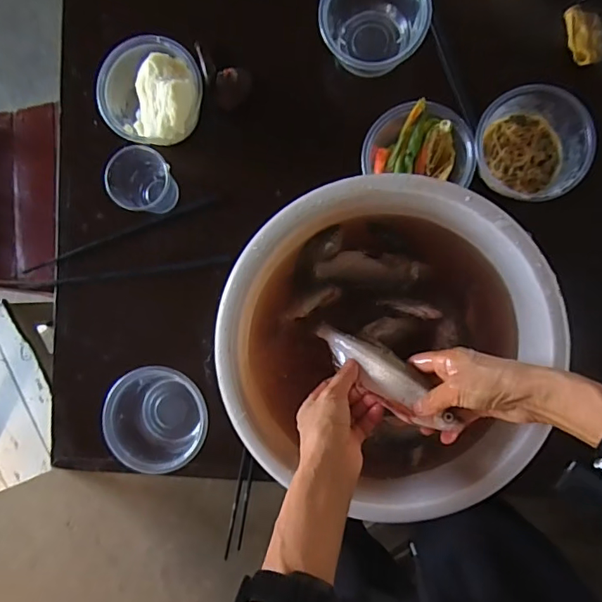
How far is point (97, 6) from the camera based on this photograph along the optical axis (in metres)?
0.62

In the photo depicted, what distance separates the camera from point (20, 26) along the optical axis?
1.32 m

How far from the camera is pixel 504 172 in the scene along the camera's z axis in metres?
0.53

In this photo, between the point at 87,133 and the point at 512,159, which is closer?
the point at 512,159

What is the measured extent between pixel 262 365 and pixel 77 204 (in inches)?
12.54

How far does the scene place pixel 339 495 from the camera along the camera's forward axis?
0.37 m

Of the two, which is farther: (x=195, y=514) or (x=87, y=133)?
(x=195, y=514)

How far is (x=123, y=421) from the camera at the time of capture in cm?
55.1

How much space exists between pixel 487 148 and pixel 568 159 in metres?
0.09

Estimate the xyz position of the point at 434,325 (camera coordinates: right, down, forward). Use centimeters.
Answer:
(14.0, 2.6, 50.9)

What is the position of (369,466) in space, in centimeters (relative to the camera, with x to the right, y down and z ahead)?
(7.3, 17.6, 50.4)

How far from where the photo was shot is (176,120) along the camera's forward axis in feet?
1.71

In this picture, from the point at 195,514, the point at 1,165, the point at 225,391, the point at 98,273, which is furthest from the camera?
the point at 195,514

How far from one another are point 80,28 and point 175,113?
22.3cm

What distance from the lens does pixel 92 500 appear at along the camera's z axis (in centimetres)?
124.6

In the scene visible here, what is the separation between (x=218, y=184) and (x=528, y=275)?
37.2 centimetres

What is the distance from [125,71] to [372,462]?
1.684 ft

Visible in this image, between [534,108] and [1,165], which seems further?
[1,165]

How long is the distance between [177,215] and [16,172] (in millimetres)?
517

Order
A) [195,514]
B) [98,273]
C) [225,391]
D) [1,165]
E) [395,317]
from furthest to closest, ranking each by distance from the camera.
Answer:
[195,514] > [1,165] > [98,273] > [395,317] > [225,391]

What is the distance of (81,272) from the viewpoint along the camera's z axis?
600 millimetres

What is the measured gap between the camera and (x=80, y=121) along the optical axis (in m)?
0.60

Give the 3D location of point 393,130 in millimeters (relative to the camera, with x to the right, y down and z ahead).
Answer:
(103, -189, 545)
